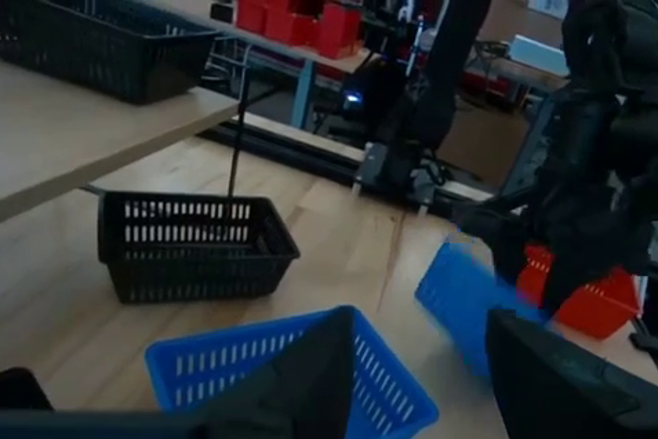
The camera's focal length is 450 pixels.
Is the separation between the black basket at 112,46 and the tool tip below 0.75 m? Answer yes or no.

Yes.

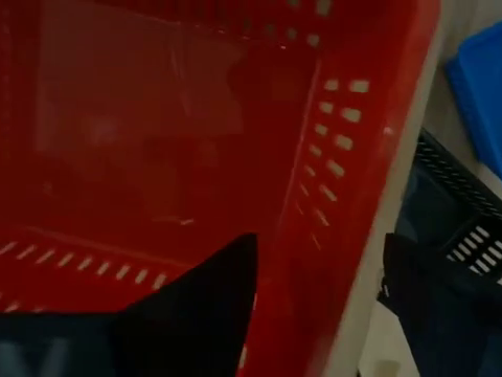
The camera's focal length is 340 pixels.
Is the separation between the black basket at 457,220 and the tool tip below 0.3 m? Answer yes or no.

Yes.

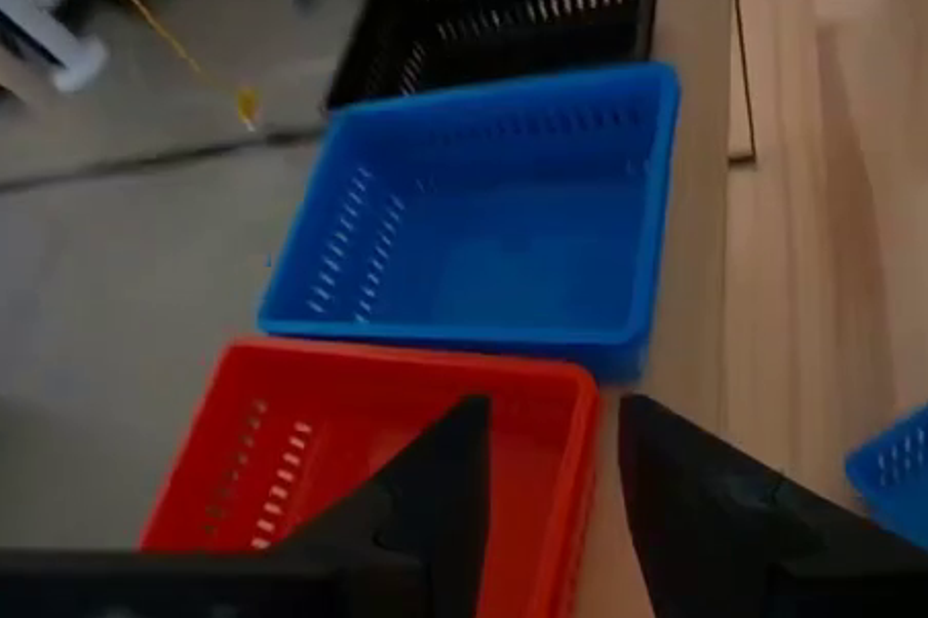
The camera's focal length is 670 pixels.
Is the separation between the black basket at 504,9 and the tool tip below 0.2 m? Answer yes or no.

No.

